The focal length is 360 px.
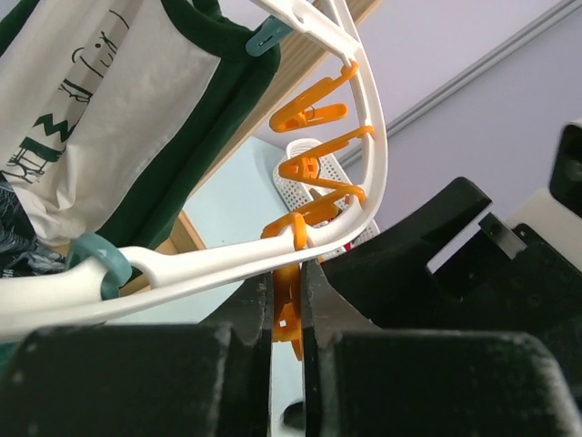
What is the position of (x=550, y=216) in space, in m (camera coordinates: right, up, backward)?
(0.117, 0.003, -0.154)

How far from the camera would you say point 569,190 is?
15.0cm

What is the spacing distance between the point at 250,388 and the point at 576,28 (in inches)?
40.84

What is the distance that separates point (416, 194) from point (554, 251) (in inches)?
32.38

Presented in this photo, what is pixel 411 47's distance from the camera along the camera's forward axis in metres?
0.778

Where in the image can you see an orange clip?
[289,324]

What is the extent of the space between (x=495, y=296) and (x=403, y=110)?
89.8 cm

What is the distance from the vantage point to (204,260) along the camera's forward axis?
97 millimetres

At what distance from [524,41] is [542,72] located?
0.297 ft

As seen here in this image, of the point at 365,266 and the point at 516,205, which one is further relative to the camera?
the point at 516,205

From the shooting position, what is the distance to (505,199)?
0.781 m

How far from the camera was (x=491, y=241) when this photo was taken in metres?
0.161

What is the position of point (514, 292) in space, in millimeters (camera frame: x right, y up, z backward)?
(98, -30, -151)

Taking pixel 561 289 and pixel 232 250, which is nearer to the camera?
pixel 232 250

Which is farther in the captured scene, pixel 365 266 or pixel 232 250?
pixel 365 266

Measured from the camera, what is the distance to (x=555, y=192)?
6.12 inches

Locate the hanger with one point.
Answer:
(375,155)

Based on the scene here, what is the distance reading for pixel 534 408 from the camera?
0.030 m

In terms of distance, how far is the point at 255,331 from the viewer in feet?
0.242
